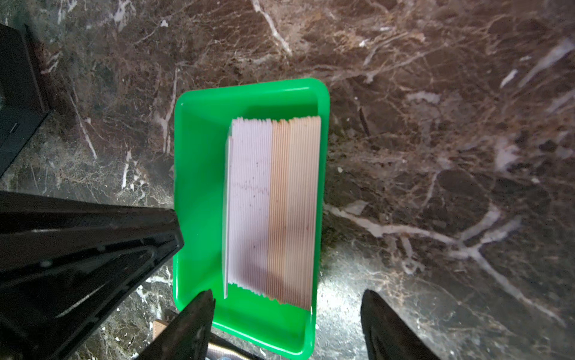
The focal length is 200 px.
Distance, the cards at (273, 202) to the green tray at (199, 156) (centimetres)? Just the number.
6.9

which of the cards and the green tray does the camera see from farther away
green tray

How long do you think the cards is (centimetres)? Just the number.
8.3

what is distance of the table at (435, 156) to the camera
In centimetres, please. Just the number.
11.0

